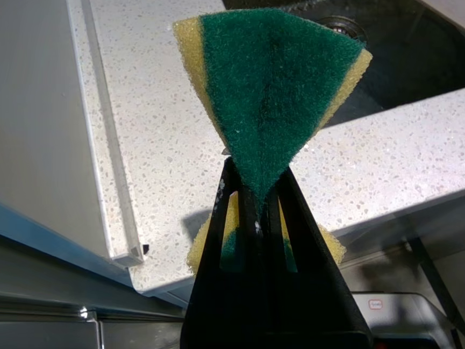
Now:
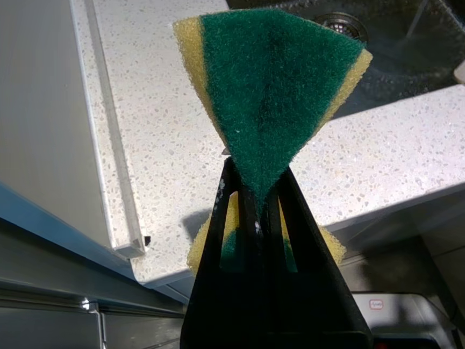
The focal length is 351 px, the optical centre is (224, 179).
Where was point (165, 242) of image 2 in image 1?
[163, 251]
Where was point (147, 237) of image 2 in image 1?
[145, 246]
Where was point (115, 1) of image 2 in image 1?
[113, 6]
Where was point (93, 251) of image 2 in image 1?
[91, 261]
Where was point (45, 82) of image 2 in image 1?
[42, 92]
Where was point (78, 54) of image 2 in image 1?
[76, 61]
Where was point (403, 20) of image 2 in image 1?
[402, 24]
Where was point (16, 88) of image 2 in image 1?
[12, 100]
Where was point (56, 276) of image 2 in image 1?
[54, 286]
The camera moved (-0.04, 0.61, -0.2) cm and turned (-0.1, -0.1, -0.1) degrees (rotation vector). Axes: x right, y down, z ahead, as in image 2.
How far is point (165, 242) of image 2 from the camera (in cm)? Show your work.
Same point in image 1: (163, 251)
Lens distortion: small
Without the rotation = (163, 251) rotated by (0.1, 0.1, 0.1) degrees = (164, 250)
Parallax in y = 250 − 242 = 8 px, too small to triangulate
Depth ≈ 30.9 cm
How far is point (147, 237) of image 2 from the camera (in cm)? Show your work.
Same point in image 1: (145, 246)
Lens distortion: small
Without the rotation = (145, 246) rotated by (0.1, 0.1, 0.1) degrees = (146, 245)
Parallax in y = 245 − 237 = 8 px, too small to triangulate
Depth ≈ 31.0 cm
